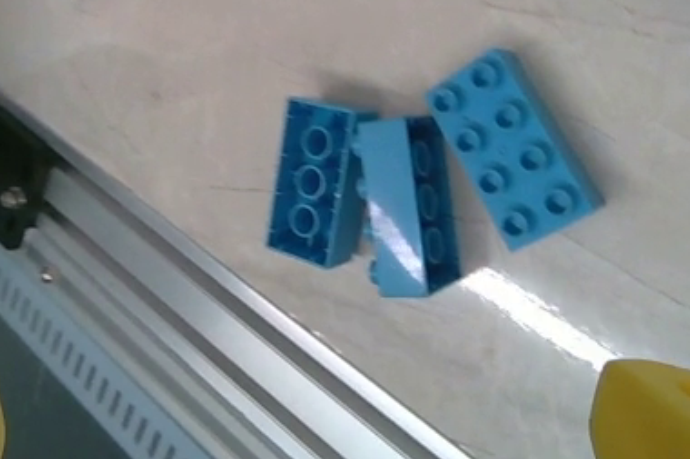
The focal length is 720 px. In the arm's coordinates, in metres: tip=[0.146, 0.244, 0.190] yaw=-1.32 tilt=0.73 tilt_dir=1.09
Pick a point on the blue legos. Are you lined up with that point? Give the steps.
Blue legos: pixel (427, 175)
Spot straight below the gripper: (586, 232)
Error right in the image ≈ -0.051 m
Error up in the image ≈ 0.019 m
Image right, in the arm's axes = (cos(yaw), sin(yaw)) = (cos(-1.32), sin(-1.32)) = (0.248, -0.969)
Image up, in the arm's axes = (-sin(yaw), cos(yaw)) = (0.969, 0.248)
Move = error right × image right + error up × image up = -0.051 × (0.248, -0.969) + 0.019 × (0.969, 0.248) = (0.006, 0.054) m
Target = tip + move = (0.146, 0.244) + (0.006, 0.054) = (0.152, 0.298) m
Distance to move = √(0.006² + 0.054²) = 0.054 m
Lined up (within 0.02 m)? 0.054 ≥ 0.02, so no
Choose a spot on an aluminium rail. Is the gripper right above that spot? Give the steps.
Aluminium rail: pixel (255, 365)
Spot straight below the gripper: (586, 232)
Error right in the image ≈ -0.147 m
Error up in the image ≈ -0.073 m
Image right, in the arm's axes = (cos(yaw), sin(yaw)) = (cos(-1.32), sin(-1.32)) = (0.248, -0.969)
Image up, in the arm's axes = (-sin(yaw), cos(yaw)) = (0.969, 0.248)
Move = error right × image right + error up × image up = -0.147 × (0.248, -0.969) + (-0.073) × (0.969, 0.248) = (-0.107, 0.124) m
Target = tip + move = (0.146, 0.244) + (-0.107, 0.124) = (0.039, 0.368) m
Distance to move = √((-0.107)² + 0.124²) = 0.164 m
Lined up (within 0.02 m)? 0.164 ≥ 0.02, so no
